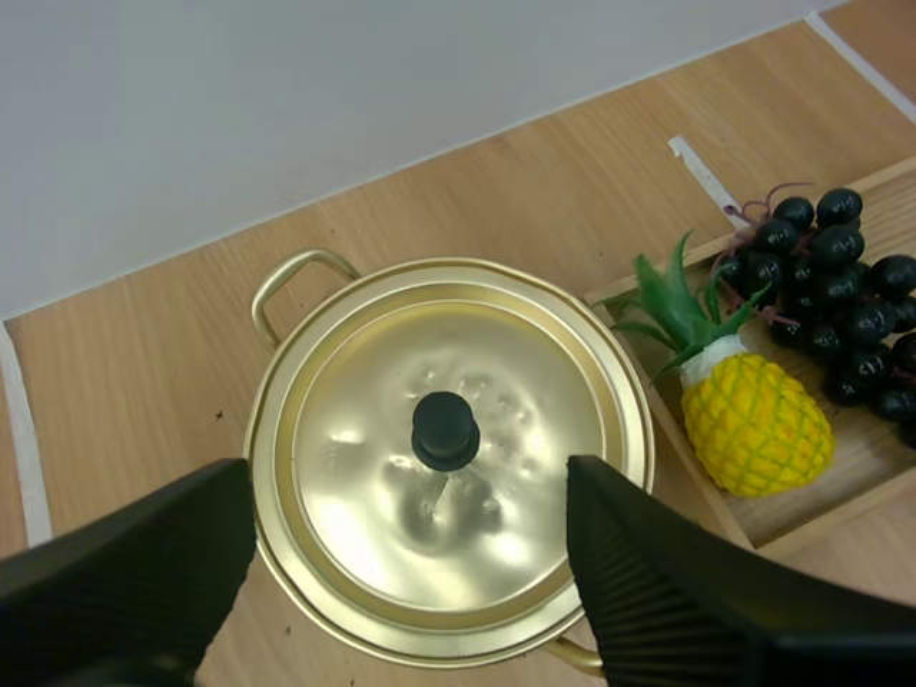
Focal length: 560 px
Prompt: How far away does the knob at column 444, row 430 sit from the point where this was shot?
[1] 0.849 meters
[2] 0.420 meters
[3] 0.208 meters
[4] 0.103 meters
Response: 3

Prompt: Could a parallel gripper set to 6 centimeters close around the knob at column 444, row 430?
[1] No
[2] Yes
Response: 2

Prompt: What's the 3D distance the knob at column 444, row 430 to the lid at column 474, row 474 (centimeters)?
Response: 2.9 centimeters.

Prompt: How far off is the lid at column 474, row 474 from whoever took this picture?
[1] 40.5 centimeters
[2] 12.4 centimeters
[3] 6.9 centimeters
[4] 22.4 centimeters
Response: 4

